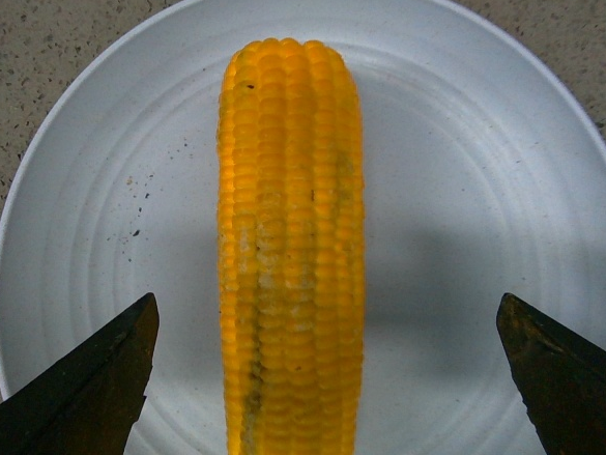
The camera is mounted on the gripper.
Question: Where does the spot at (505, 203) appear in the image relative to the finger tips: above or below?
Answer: The spot at (505, 203) appears above the finger tips in the image.

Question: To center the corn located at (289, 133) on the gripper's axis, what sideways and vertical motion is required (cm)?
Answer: Move 0.7cm to the left and 2.9cm up to align with the corn located at (289, 133).

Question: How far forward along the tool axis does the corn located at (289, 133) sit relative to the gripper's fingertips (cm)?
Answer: 4.0cm more.

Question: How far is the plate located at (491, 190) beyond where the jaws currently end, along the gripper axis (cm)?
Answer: I'd say 7.0cm.

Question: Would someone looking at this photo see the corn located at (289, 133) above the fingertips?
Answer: Yes.

